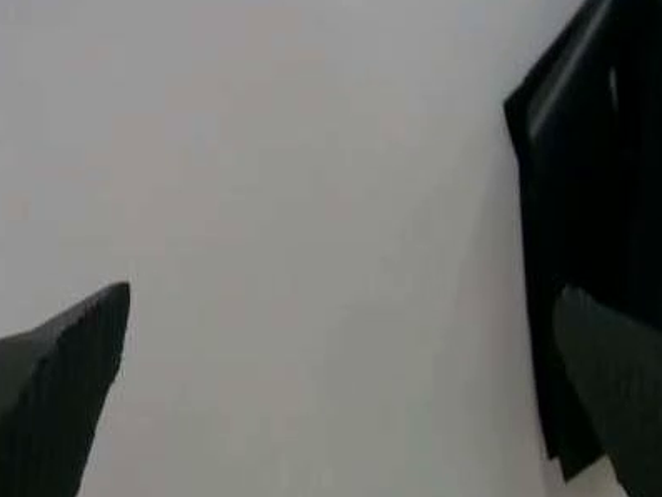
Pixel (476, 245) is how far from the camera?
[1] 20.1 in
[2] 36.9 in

1

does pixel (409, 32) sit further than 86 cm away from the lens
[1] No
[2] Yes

1

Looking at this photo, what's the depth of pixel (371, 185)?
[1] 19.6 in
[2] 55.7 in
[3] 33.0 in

1

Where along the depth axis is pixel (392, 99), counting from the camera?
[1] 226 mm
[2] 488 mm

2

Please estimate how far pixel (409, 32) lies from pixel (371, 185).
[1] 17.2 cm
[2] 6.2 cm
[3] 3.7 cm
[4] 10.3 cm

4

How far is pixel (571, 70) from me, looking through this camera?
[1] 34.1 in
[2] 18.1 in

2

